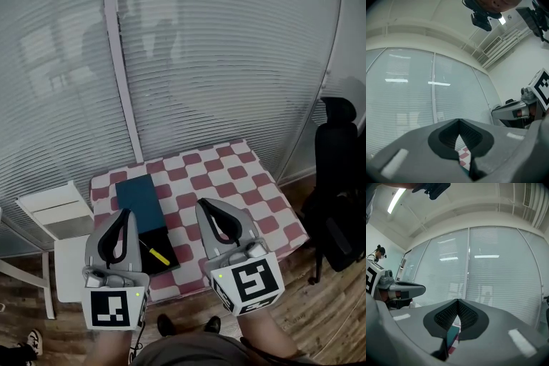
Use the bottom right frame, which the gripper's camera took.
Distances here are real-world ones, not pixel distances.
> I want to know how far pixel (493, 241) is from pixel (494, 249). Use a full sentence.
Pixel (494, 249) lies at a distance from pixel (493, 241) of about 15.4 cm.
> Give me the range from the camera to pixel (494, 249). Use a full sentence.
From the look of it, pixel (494, 249) is 59.0 cm from the camera.
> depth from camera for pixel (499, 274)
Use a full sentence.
Pixel (499, 274) sits 49.2 cm from the camera.
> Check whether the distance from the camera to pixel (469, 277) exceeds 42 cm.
yep
